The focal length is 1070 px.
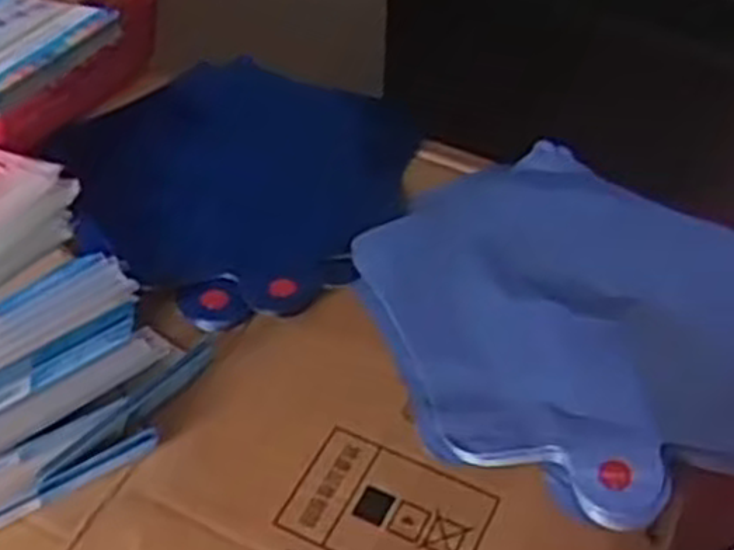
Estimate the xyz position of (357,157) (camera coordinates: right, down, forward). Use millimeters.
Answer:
(-8, -89, 812)

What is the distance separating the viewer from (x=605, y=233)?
691 mm

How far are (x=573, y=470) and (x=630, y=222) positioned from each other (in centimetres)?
21.8

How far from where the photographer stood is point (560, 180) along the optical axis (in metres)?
0.734

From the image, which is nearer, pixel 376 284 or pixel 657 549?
pixel 657 549

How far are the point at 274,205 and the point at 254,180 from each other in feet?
0.085

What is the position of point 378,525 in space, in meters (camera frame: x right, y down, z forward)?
(0.005, 0.123, 0.523)

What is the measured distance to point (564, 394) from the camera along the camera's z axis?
0.579 m

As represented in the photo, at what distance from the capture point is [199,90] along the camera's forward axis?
79.7cm

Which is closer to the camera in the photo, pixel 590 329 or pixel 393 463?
pixel 393 463

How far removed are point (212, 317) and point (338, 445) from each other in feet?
0.359

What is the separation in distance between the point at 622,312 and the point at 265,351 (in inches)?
8.40

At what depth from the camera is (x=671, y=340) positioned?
623mm

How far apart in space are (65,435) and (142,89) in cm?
36.2

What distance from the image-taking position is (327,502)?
532mm

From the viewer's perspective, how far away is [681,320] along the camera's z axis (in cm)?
63.5

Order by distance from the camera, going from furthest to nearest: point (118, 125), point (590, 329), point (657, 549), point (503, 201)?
point (118, 125), point (503, 201), point (590, 329), point (657, 549)

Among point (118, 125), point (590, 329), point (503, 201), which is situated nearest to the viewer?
point (590, 329)

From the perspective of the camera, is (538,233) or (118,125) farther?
(118,125)

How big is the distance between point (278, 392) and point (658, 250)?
268 mm

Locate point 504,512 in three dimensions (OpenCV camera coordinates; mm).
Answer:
(68, 119, 535)

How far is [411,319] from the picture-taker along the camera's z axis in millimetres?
613

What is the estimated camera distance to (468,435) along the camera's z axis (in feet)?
1.821
